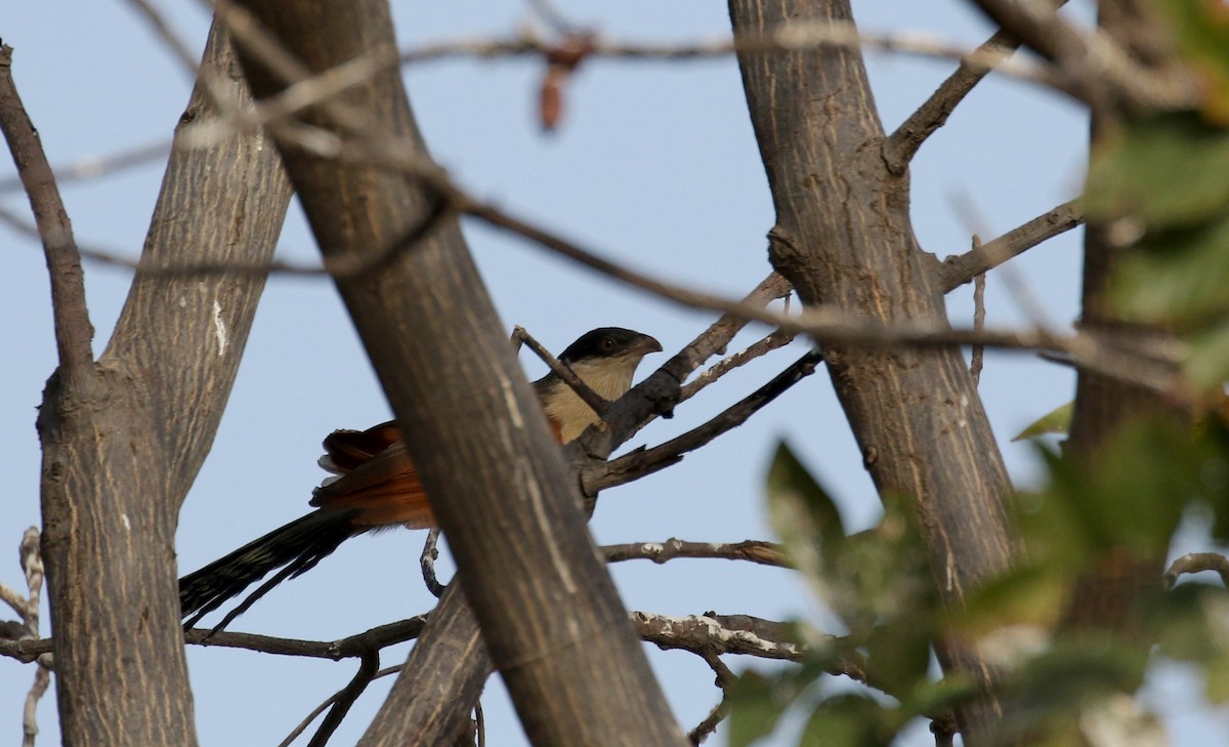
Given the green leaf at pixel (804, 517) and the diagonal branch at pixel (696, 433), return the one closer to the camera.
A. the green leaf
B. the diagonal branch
A
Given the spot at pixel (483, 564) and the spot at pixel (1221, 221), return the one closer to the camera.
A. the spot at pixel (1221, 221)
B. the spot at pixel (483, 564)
A
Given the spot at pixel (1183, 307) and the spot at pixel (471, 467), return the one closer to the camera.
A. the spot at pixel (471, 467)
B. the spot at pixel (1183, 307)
B
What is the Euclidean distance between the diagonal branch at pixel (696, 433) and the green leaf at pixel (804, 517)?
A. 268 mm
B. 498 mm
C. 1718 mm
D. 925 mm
B
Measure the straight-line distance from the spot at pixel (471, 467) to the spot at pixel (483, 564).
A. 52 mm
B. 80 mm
A
